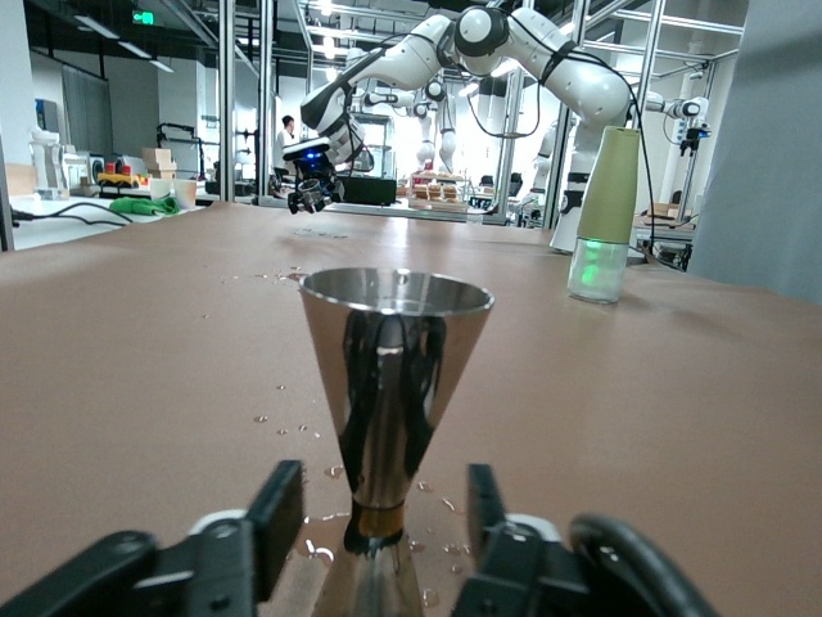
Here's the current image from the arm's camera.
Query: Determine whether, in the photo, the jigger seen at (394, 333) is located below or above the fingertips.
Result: above
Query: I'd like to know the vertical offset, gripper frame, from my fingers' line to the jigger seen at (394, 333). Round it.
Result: up 6 centimeters
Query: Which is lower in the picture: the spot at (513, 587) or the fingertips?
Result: the spot at (513, 587)
